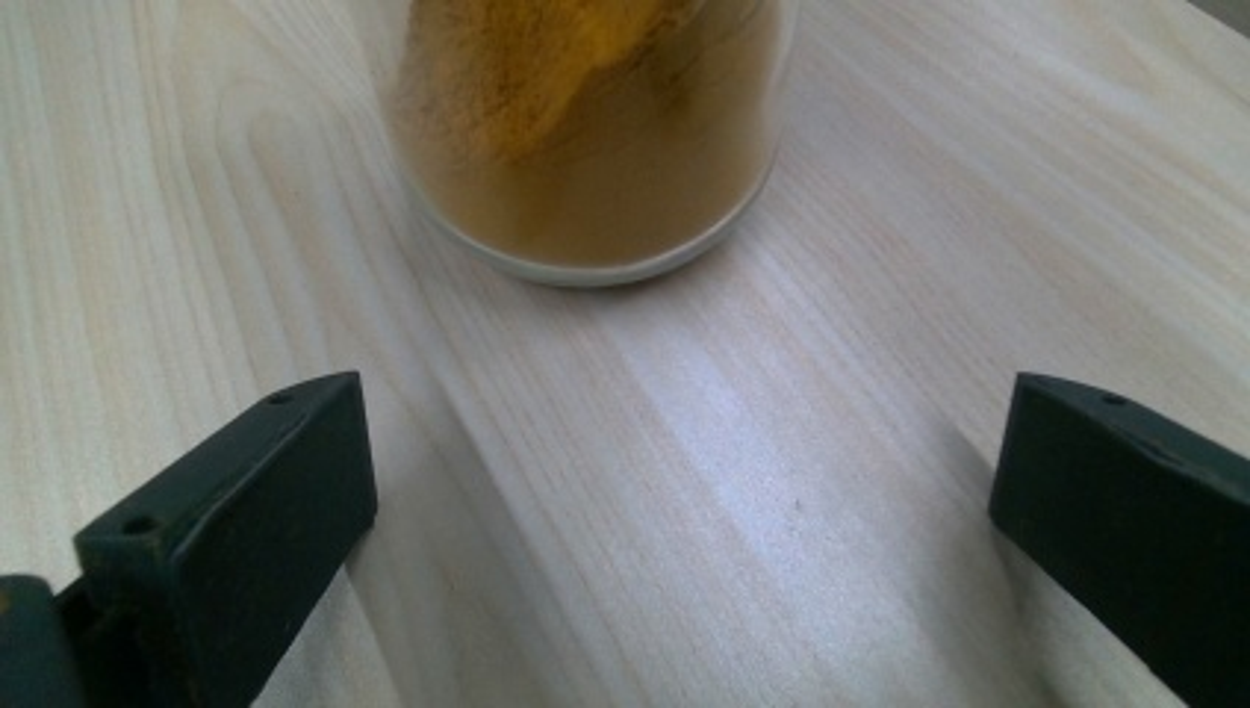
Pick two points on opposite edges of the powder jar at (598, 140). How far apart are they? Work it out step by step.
Physical size ~ 7.8 cm
Endpoints: (402, 140), (767, 140)
Size in the image = 767 - 402 = 365 px
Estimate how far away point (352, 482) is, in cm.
9.0
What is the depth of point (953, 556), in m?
0.13
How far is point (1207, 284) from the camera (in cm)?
15.9
